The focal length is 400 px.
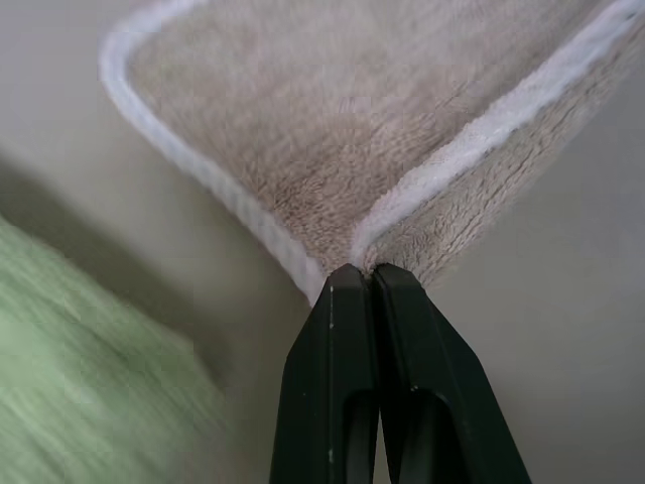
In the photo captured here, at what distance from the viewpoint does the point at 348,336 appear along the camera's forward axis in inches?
2.57

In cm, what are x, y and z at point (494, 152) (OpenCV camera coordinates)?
(4.0, -2.2, 9.5)

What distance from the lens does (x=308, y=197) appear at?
0.410ft

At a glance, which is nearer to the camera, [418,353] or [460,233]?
[418,353]

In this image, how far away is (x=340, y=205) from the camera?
121 mm

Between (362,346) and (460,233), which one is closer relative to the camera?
(362,346)

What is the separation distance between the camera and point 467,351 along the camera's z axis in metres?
0.07

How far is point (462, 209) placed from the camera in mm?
99

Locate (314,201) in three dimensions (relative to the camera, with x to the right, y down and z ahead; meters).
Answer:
(-0.003, -0.014, 0.124)

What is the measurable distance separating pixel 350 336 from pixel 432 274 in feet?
0.15

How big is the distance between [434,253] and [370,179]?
0.03m

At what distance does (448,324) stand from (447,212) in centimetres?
3.6

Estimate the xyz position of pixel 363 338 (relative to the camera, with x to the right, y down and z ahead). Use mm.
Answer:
(6, 15, 65)

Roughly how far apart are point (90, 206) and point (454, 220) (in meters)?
0.15

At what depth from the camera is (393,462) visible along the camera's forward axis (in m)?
0.07

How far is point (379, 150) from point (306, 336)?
75 mm

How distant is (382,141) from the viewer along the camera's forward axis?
0.13 m

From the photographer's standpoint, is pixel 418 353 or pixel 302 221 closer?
pixel 418 353

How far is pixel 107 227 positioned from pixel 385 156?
0.380ft

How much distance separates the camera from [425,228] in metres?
0.10

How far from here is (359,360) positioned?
0.06 meters
